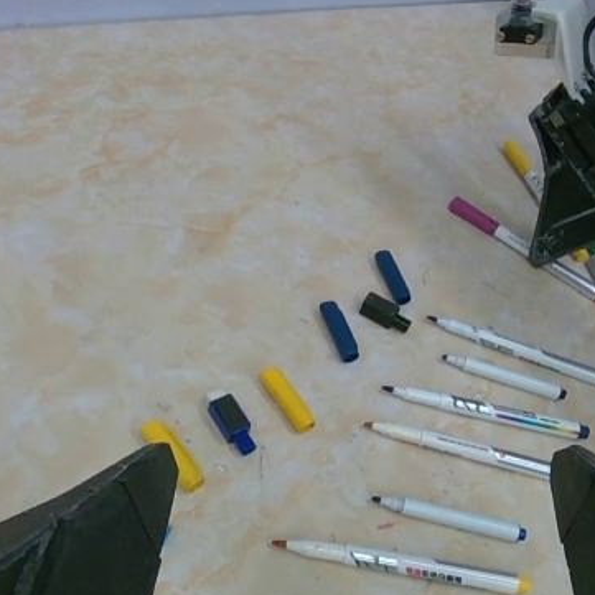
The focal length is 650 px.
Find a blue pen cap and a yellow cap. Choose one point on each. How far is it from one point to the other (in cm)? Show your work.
Blue pen cap: pixel (337, 322), depth ≈ 40.1 cm
Yellow cap: pixel (277, 386), depth ≈ 36.3 cm
Offset across the image ≈ 5.1 cm
Depth offset = 40.1 − 36.3 = 3.8 cm
Distance = √(offset across the image² + depth offset²) = √(5.1² + 3.8²) = 6.4 cm
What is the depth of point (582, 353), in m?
0.46
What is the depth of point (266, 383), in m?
0.36
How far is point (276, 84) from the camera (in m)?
0.55
